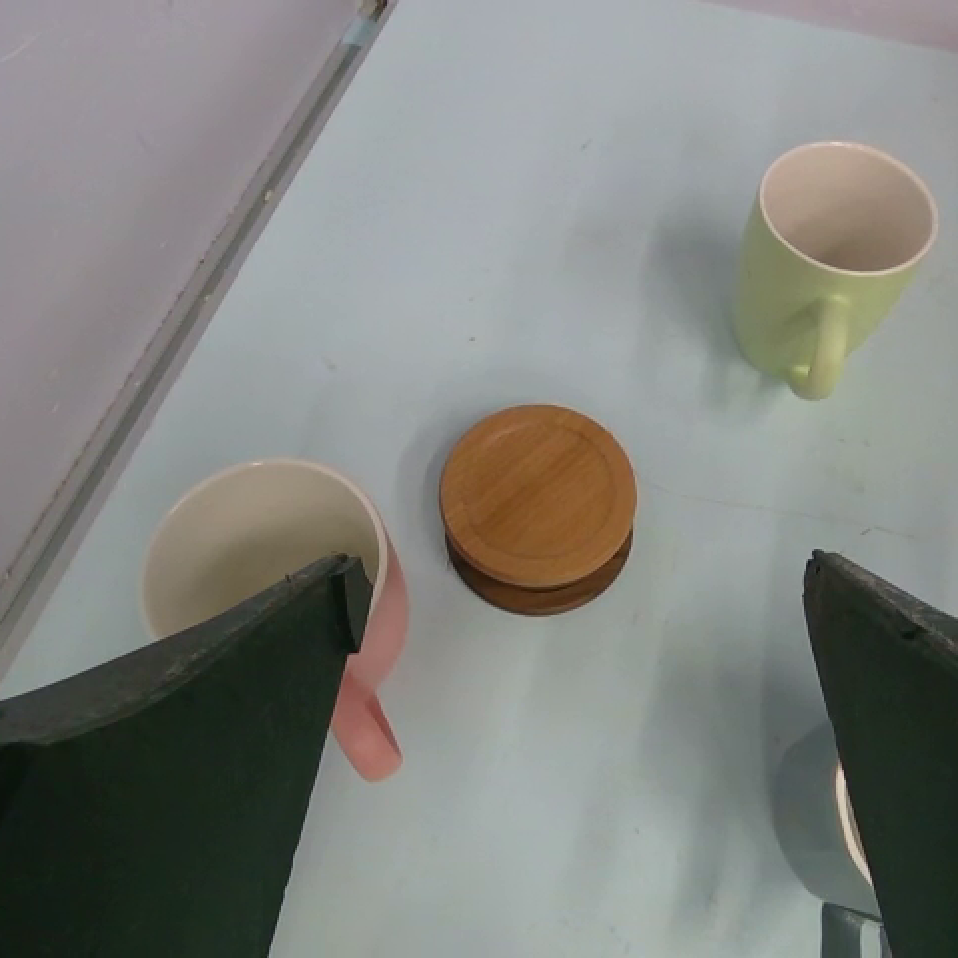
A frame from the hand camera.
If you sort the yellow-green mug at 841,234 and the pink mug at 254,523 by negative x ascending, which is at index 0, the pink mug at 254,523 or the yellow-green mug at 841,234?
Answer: the yellow-green mug
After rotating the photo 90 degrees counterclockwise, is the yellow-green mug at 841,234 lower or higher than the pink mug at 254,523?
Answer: higher
